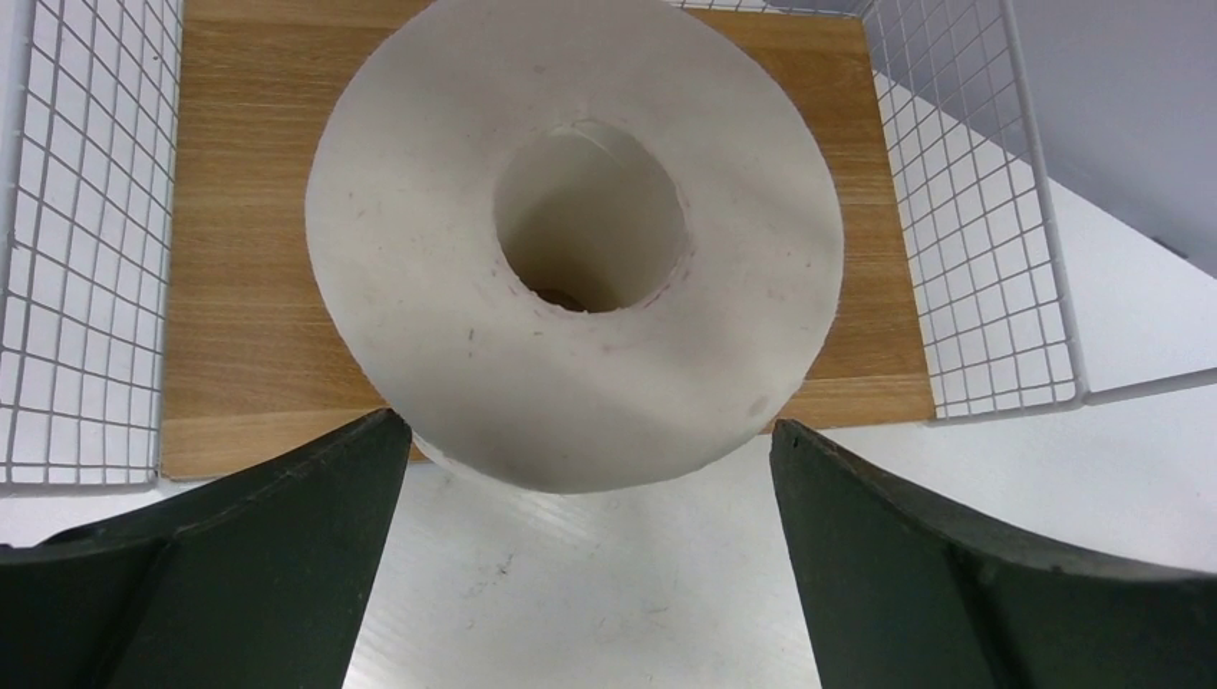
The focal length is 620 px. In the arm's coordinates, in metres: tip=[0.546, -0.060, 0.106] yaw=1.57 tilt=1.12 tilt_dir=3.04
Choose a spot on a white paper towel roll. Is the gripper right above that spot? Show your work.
White paper towel roll: at (574, 359)
Going straight down, the gripper lands at: (583, 422)
Offset right in the picture ≈ -0.008 m
Offset up in the picture ≈ 0.007 m
Picture right, in the arm's axes = (cos(yaw), sin(yaw)) = (cos(1.57), sin(1.57)) = (0.001, 1.000)
Picture up, in the arm's axes = (-sin(yaw), cos(yaw)) = (-1.000, 0.001)
Move = offset right * picture right + offset up * picture up = -0.008 * (0.001, 1.000) + 0.007 * (-1.000, 0.001) = (-0.007, -0.008) m
New position = tip + move = (0.546, -0.060) + (-0.007, -0.008) = (0.539, -0.068) m
Distance to move = sqrt((-0.007)^2 + (-0.008)^2) = 0.011 m
Lined up (within 0.02 m)? 0.011 < 0.02, so yes
